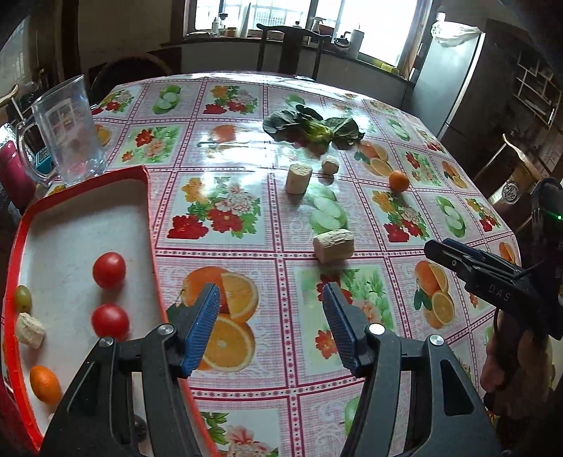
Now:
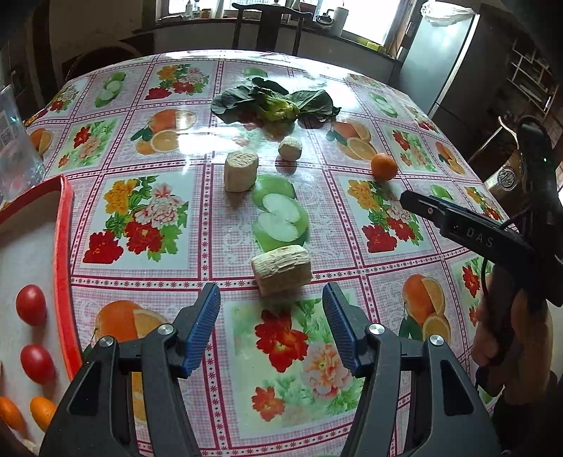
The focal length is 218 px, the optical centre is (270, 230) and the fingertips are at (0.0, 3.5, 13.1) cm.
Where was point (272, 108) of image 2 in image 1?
[314, 132]
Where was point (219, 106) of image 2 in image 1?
[269, 127]
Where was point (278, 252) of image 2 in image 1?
[333, 232]
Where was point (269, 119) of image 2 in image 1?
[311, 141]
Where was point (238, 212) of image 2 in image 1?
[298, 208]
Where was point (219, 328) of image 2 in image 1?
[291, 285]
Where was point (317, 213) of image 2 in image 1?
[352, 212]
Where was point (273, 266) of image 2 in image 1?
[331, 240]
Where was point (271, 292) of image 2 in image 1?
[328, 259]
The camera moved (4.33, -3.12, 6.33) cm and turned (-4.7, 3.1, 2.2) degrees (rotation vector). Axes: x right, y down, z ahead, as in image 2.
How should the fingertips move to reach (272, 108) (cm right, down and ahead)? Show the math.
Match in image 1: (314, 132)
Lens distortion: too large to triangulate
Depth by eye ≈ 23.9 cm
Right of the camera ≈ 0.3 cm
Down from the camera ≈ -15.3 cm
Offset = (right, down, depth) - fingertips = (0.3, -15.3, 23.9) - (0.0, 3.5, 13.1) = (0.3, -18.8, 10.8) cm
Between the fingers? no
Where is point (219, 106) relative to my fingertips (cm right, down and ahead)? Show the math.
Match in image 1: (269, 127)
Lens distortion: too large to triangulate
Depth by eye ≈ 25.2 cm
Right of the camera ≈ -6.9 cm
Down from the camera ≈ -16.7 cm
Offset = (right, down, depth) - fingertips = (-6.9, -16.7, 25.2) - (0.0, 3.5, 13.1) = (-6.9, -20.2, 12.1) cm
Between the fingers? no
